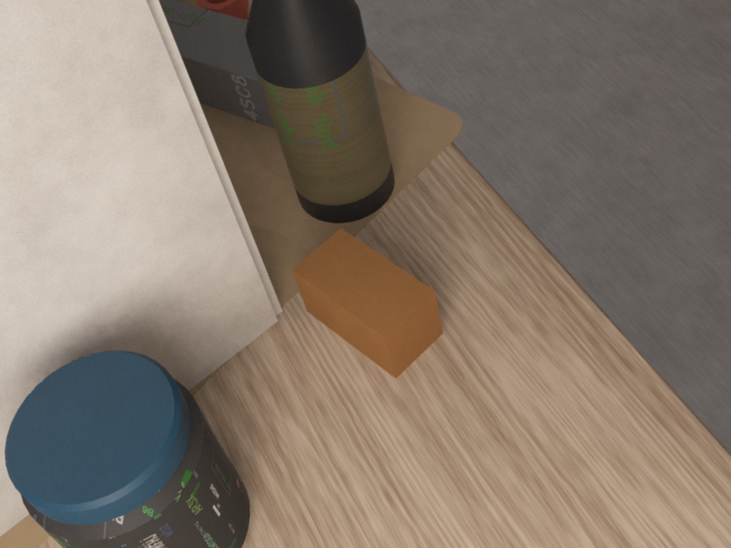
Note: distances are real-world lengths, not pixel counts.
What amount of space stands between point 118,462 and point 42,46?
14.9 cm

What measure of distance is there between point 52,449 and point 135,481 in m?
0.04

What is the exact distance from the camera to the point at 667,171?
1.33 meters

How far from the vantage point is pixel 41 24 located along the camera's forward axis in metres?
0.33

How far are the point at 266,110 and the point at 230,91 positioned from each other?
0.090 feet

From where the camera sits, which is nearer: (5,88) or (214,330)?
(5,88)

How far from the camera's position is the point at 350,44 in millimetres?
454

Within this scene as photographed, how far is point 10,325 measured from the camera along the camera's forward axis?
15.19 inches

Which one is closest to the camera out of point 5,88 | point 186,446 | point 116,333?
point 5,88

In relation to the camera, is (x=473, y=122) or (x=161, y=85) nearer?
(x=161, y=85)

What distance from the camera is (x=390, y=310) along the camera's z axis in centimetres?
45.0

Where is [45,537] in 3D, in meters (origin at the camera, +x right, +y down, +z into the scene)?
(-0.148, 0.122, 0.444)

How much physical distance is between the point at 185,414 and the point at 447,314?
165mm

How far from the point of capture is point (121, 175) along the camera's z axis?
1.254 ft

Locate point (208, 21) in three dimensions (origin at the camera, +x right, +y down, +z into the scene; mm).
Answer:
(-99, -159, 608)

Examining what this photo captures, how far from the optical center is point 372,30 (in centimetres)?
163.6

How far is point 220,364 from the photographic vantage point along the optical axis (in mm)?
488
